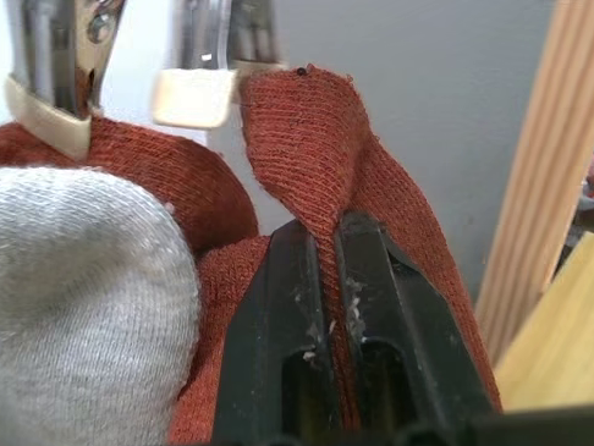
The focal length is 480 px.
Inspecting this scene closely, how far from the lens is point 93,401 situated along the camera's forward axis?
9.6cm

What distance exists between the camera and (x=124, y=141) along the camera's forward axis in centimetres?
9.7

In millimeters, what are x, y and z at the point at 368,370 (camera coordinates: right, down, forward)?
(10, 20, 66)

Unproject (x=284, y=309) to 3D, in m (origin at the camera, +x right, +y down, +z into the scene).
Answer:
(-0.002, 0.013, 0.073)

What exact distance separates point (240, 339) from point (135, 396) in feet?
0.128

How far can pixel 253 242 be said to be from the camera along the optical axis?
0.354 feet

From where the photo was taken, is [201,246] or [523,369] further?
[523,369]

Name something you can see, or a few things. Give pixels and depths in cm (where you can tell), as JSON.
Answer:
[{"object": "grey sock", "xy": [33, 304], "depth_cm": 8.9}, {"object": "end clip", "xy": [219, 21]}]

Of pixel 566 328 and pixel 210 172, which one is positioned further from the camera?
pixel 566 328

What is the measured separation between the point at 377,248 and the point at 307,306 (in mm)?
18

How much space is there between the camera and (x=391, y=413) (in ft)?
0.205

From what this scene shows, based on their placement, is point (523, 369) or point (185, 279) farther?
point (523, 369)

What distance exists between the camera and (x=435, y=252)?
0.373ft

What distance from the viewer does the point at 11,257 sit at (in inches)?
3.14

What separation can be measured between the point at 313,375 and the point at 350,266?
0.78 inches

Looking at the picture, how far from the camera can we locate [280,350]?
6.7 cm

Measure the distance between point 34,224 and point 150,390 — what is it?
0.130 feet

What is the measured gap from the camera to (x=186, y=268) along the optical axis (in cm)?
9.3
